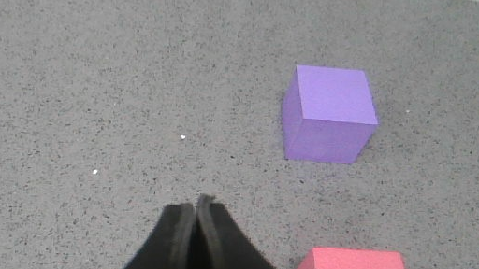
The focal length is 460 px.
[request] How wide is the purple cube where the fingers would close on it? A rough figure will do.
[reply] 3 inches
